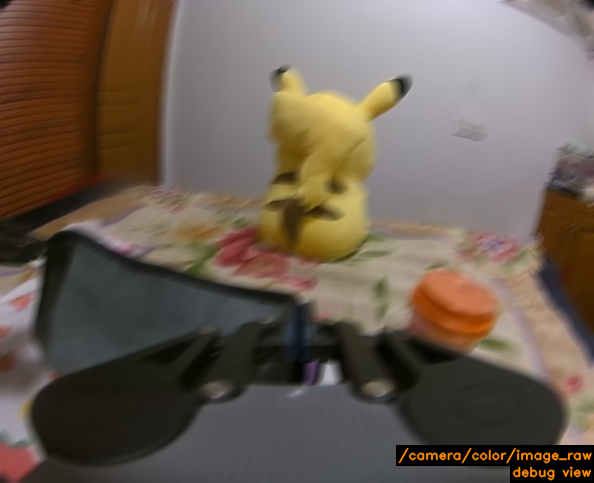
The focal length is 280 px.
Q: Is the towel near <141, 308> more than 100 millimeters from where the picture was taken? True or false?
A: True.
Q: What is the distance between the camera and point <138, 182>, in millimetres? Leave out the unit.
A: 1543
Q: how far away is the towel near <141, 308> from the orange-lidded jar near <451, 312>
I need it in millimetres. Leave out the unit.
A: 231
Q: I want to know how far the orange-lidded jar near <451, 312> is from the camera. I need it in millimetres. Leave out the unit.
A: 176
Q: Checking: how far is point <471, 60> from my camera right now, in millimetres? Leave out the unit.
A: 1010
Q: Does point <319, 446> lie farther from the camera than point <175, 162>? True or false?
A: False.
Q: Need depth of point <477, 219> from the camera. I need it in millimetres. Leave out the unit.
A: 1319
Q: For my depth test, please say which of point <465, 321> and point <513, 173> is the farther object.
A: point <513, 173>
